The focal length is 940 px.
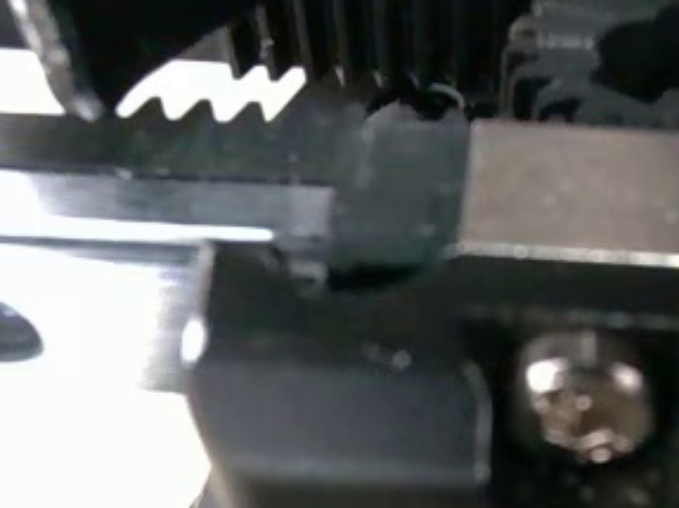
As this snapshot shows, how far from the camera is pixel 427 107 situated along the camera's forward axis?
6.8cm

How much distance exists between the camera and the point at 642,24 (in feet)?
0.202

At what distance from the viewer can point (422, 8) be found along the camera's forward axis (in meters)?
0.062

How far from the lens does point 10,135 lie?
0.061 m

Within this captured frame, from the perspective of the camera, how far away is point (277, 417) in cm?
4.8
